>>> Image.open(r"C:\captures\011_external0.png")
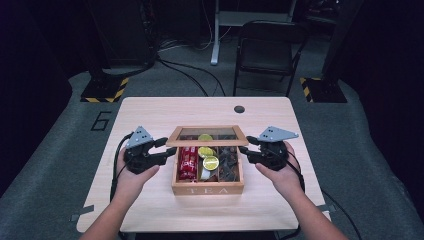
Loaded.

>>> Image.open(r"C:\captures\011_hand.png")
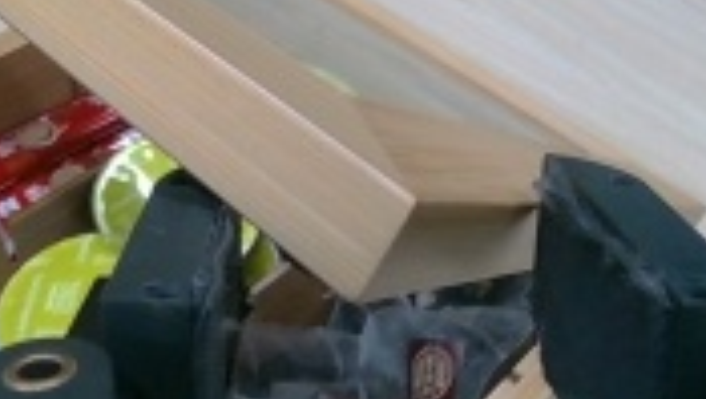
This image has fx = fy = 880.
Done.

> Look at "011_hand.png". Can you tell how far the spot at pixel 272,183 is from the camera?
8.6 centimeters
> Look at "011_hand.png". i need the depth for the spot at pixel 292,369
25.5 centimeters
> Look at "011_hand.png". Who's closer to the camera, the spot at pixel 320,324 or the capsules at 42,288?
the capsules at 42,288
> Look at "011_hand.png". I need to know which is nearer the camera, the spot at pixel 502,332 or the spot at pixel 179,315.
the spot at pixel 179,315
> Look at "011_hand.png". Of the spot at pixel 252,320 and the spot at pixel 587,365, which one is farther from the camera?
the spot at pixel 252,320
